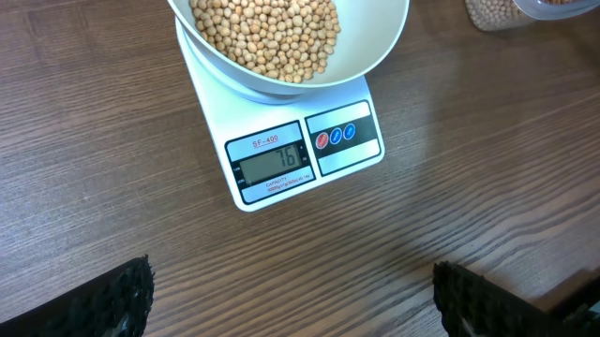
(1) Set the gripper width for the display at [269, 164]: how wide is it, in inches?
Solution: Roughly 0.8 inches.
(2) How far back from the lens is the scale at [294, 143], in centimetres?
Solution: The scale at [294, 143] sits about 26.4 centimetres away.
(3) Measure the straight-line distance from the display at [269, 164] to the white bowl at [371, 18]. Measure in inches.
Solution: The distance is about 5.6 inches.
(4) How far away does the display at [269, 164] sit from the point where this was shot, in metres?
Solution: Its depth is about 0.257 metres.
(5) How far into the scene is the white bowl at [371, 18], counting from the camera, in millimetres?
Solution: Estimated at 235 millimetres.
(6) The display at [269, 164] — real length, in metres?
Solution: 0.051 metres.
